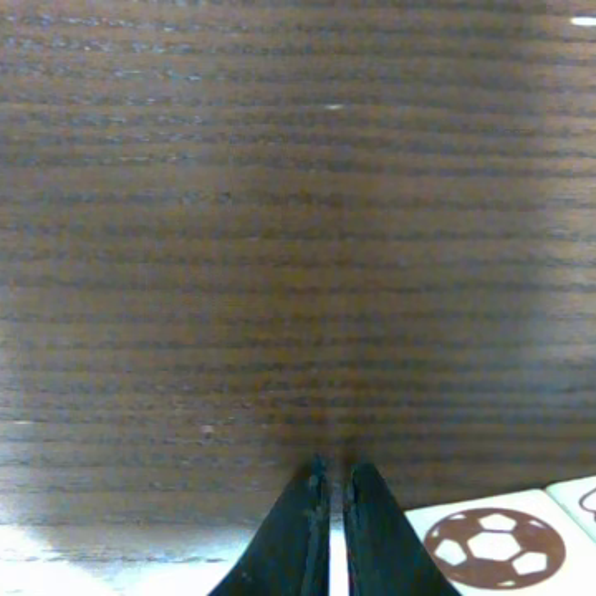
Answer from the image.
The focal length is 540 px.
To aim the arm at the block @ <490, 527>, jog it 2.8 cm to the right and 0.4 cm down.
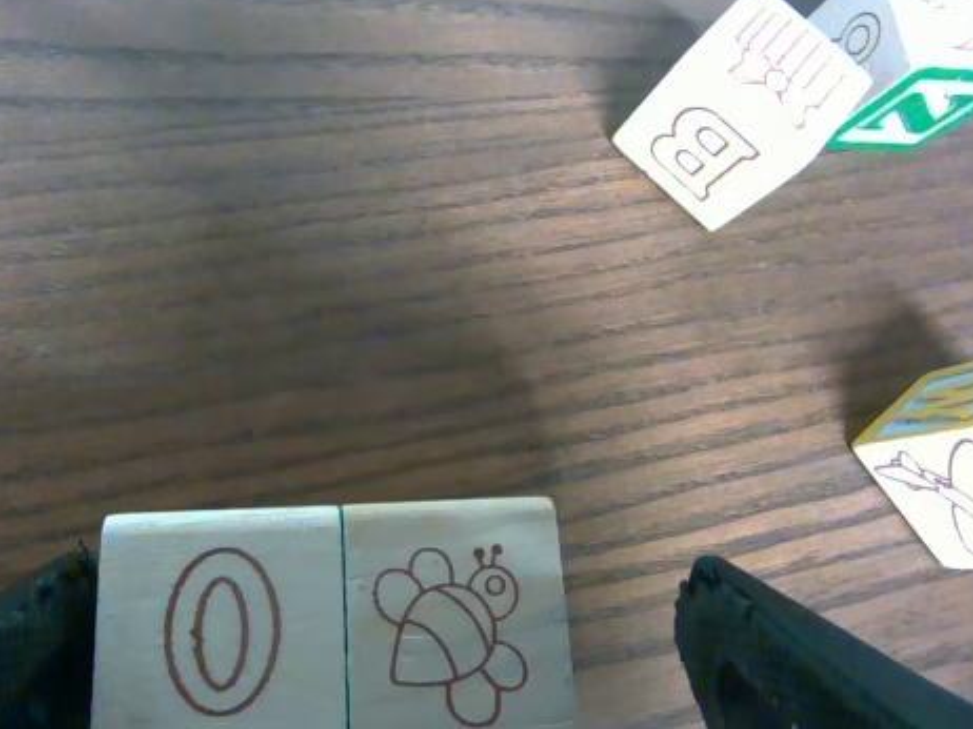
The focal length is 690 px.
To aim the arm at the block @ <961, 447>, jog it 10.3 cm to the right and 0.3 cm up.
